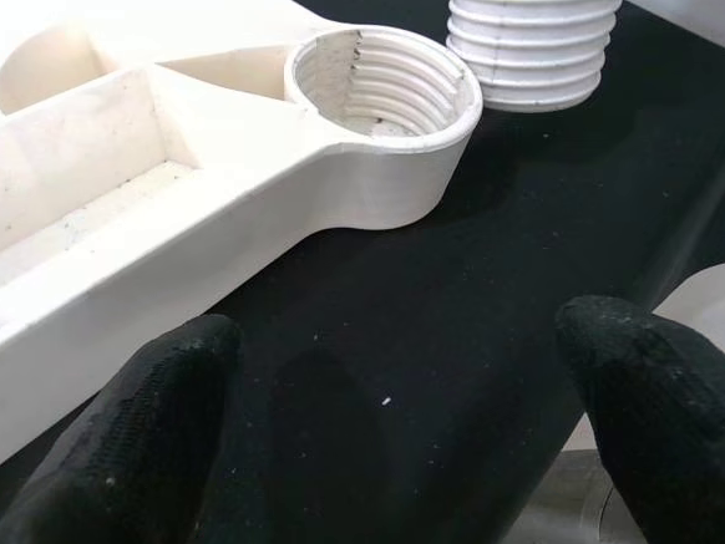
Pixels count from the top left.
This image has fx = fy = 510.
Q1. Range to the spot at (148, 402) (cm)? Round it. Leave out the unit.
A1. 7

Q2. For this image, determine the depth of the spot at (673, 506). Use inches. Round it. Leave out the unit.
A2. 3

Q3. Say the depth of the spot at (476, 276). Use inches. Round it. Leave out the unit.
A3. 7

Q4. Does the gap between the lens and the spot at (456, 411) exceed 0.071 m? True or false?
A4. True.

